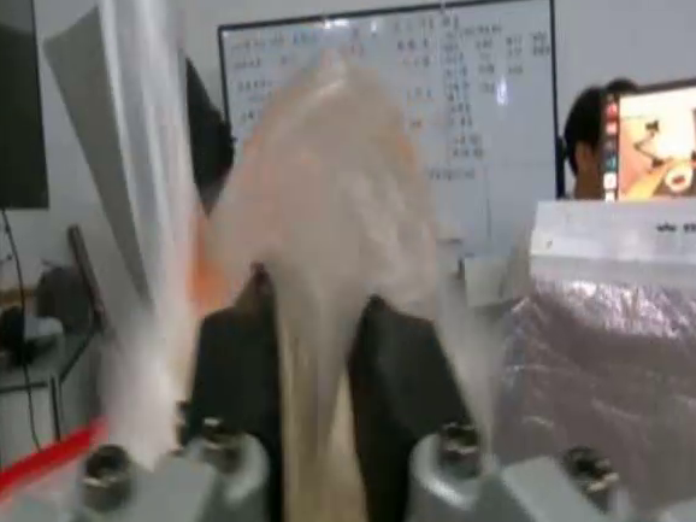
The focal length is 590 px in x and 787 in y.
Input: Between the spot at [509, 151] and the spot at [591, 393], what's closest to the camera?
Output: spot at [591, 393]
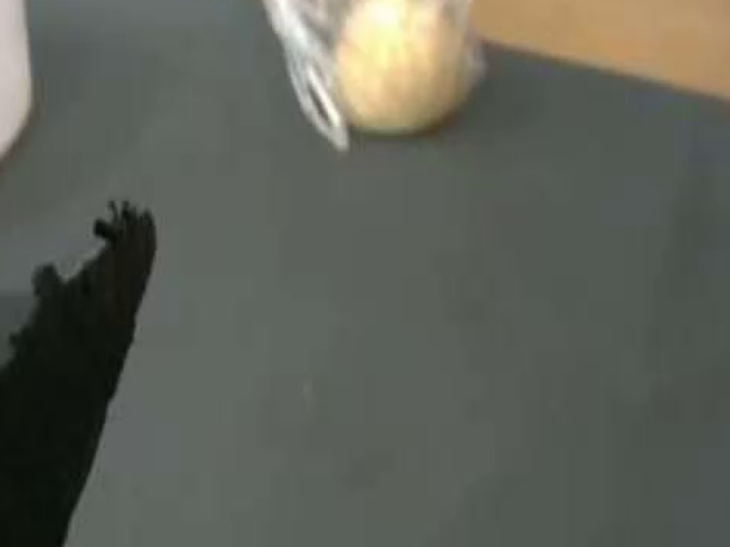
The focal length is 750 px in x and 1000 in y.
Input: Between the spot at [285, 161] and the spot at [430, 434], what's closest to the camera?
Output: spot at [430, 434]
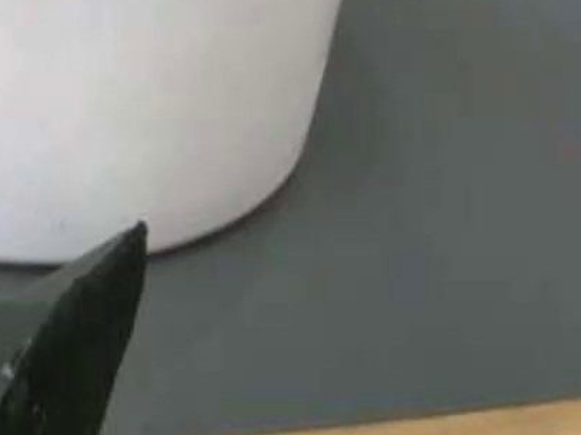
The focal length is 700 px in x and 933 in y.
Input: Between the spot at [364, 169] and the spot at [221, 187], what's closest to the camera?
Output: spot at [221, 187]
